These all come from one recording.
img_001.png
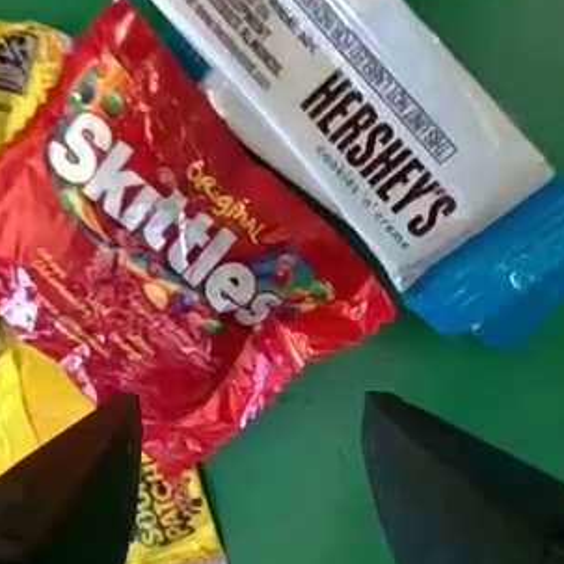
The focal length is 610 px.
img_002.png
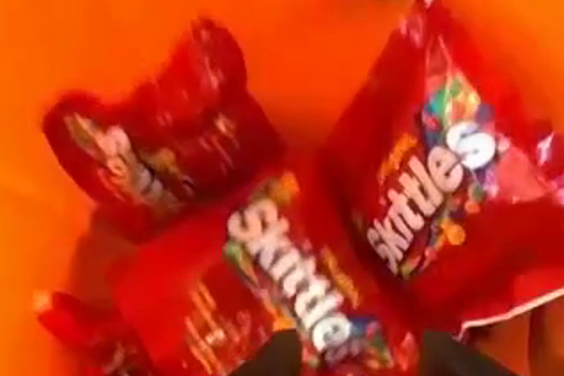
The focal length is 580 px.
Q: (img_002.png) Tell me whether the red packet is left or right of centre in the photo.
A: right
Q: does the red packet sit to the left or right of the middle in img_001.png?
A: left
